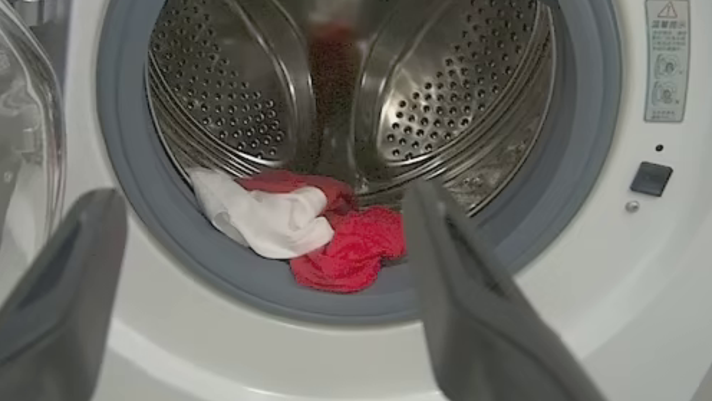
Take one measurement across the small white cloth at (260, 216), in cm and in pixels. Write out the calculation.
True size ≈ 10.3 cm
Endpoints: (203, 207), (331, 229)
Apparent size = sqrt((331 - 203)^2 + (229 - 207)^2) = 130 px
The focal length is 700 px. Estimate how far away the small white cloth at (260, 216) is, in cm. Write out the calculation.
Distance = focal length * true size / apparent size = 700 * 10.3 / 130 = 55.5 cm
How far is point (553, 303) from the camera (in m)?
0.503
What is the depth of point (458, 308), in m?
0.075
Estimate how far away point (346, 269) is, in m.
0.522
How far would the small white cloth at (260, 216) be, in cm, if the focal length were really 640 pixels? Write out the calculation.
Distance = focal length * true size / apparent size = 640 * 10.3 / 130 = 50.7 cm
